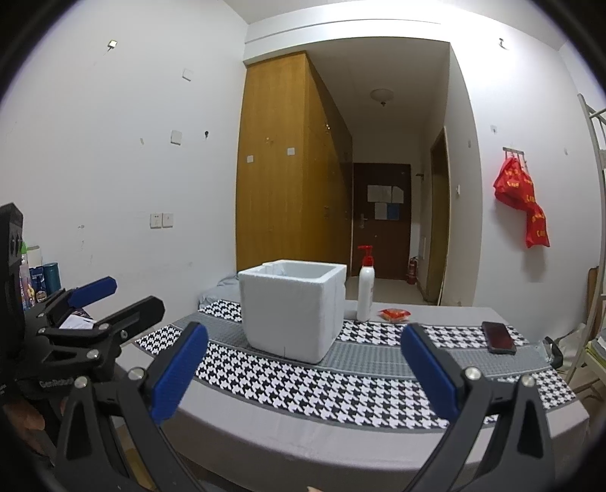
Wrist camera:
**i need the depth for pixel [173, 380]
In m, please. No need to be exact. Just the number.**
0.07

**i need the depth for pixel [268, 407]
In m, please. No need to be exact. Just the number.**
0.29

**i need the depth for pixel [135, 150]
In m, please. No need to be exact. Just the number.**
0.91

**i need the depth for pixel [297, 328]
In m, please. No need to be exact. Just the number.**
0.40

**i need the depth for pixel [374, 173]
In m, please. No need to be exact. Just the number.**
3.80

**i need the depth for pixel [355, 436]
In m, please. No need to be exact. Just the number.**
0.23

